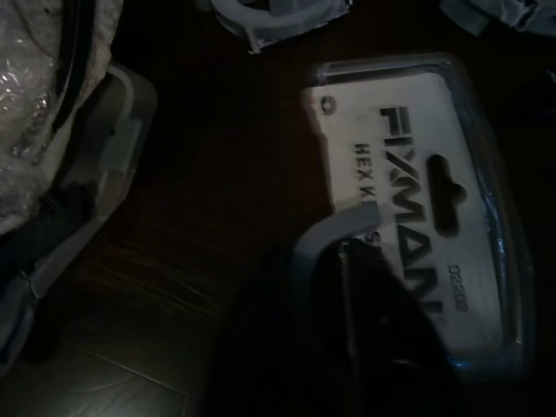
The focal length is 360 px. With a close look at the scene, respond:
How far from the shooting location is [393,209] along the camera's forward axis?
0.113m

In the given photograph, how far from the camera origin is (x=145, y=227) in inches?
4.82

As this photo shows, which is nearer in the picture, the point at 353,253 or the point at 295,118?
the point at 353,253

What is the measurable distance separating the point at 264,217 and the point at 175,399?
6.2 centimetres

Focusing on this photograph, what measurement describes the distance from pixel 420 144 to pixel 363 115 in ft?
0.073

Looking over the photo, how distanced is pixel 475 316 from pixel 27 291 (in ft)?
0.422

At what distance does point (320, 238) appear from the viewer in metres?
0.106

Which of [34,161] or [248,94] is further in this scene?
[248,94]

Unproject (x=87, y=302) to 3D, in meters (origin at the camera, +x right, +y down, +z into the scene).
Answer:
(-0.063, 0.031, 0.114)

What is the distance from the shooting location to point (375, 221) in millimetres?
111

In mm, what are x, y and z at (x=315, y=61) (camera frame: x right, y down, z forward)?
(14, -60, 143)

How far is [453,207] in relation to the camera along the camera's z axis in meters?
0.112

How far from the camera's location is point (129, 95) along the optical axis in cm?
11.7

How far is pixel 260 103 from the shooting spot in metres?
0.137

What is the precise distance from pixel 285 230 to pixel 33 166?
77 mm

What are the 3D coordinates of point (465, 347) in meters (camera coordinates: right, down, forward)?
(0.052, 0.039, 0.098)

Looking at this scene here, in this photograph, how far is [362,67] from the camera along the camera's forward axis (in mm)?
140

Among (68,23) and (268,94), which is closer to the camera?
(68,23)

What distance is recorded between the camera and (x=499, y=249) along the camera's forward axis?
0.358ft

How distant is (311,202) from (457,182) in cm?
4.8
